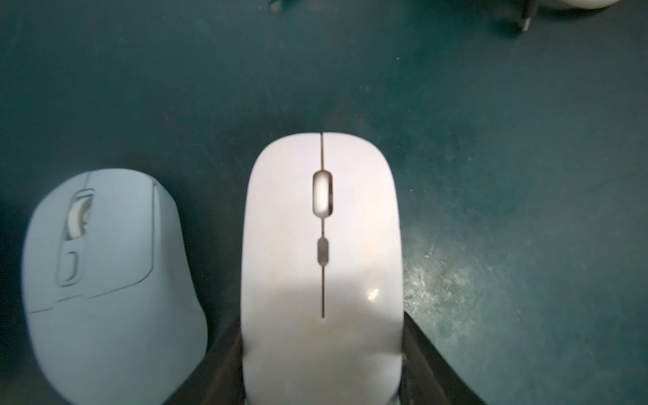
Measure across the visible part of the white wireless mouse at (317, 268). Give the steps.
Real size ≈ 5.5 cm
Opposite edges: (241, 268), (402, 268)
Size in the image = 402 − 241 = 161 px
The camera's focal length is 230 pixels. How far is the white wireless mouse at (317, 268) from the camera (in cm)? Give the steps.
Depth = focal length × real size / size in the image = 230 × 5.5 / 161 = 7.9 cm
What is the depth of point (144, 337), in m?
0.09
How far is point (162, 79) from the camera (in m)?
0.13
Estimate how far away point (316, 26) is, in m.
0.13
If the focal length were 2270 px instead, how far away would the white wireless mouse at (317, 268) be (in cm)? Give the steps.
Depth = focal length × real size / size in the image = 2270 × 5.5 / 161 = 77.5 cm
